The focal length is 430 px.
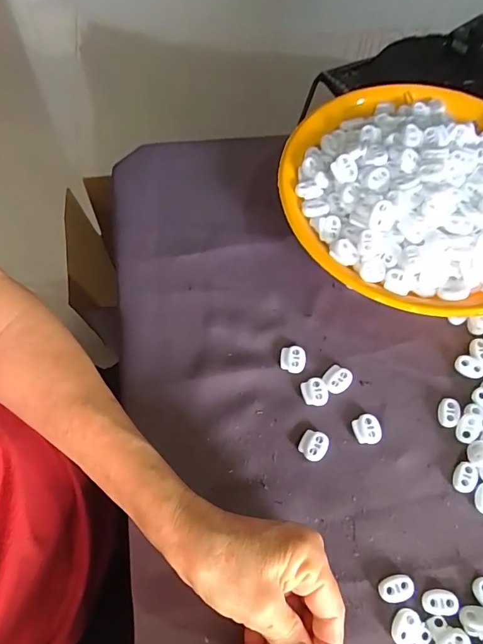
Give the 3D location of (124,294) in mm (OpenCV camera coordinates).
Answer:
(-95, -17, 361)

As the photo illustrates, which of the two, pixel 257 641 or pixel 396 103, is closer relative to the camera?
pixel 257 641

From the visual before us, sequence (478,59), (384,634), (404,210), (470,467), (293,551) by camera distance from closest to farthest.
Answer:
(293,551)
(384,634)
(470,467)
(404,210)
(478,59)

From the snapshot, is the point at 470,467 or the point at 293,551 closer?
the point at 293,551

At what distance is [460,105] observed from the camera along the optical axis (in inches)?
17.54

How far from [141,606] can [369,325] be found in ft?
0.882

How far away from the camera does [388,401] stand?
0.325m

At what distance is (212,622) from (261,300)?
0.241 metres

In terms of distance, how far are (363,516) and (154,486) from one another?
5.91 inches

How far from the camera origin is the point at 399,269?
339 mm

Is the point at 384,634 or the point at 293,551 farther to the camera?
the point at 384,634

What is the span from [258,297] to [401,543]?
0.708ft

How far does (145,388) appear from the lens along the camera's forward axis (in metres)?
0.318

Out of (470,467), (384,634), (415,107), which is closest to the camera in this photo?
(384,634)

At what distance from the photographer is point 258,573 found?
199 mm

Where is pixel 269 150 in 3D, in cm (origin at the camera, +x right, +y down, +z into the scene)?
(2.7, -15.3, 44.9)

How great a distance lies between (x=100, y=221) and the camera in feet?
2.658

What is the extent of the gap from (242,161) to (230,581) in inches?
14.54

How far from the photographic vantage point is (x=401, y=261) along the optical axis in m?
0.342

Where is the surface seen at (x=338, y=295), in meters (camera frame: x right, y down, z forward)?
(0.081, -0.017, 0.374)

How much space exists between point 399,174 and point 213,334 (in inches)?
7.58

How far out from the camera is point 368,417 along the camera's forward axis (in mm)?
310

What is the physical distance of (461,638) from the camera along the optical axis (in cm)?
23.2
